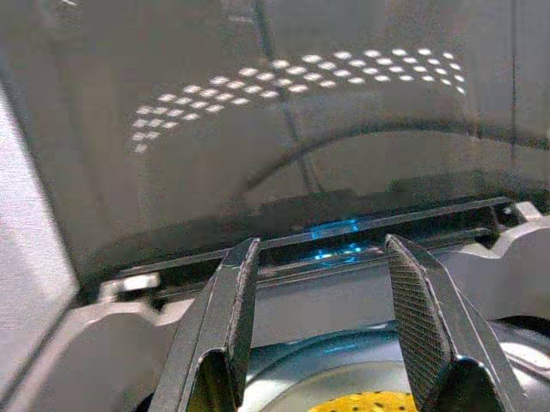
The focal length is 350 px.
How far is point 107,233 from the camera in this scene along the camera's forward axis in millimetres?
301

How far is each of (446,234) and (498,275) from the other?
2.02 inches

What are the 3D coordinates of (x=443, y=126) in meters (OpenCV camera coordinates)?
(0.137, -0.065, 0.289)

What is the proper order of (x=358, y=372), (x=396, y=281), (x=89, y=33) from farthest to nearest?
(x=358, y=372)
(x=89, y=33)
(x=396, y=281)

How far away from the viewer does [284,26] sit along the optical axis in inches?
10.07

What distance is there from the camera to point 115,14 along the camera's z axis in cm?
24.8

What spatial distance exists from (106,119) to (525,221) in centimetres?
34.7

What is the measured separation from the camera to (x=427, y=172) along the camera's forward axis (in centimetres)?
30.4

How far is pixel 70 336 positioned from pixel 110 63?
0.213m

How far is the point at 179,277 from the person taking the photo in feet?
1.006

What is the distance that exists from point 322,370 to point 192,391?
39.4 cm

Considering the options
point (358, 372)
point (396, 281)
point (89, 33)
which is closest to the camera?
point (396, 281)

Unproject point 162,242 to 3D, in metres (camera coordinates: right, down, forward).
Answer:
(-0.100, 0.033, 0.305)

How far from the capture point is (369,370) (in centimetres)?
40.6

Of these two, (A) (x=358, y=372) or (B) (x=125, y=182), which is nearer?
(B) (x=125, y=182)

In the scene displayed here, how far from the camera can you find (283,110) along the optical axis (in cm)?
27.6

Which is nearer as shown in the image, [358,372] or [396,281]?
[396,281]

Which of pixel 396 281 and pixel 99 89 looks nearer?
pixel 396 281

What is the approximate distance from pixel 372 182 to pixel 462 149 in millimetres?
81

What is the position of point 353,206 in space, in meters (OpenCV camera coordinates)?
(0.067, 0.001, 0.309)

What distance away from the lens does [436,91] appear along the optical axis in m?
0.278

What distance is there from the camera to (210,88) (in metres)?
0.267

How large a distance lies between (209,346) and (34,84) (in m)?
0.282
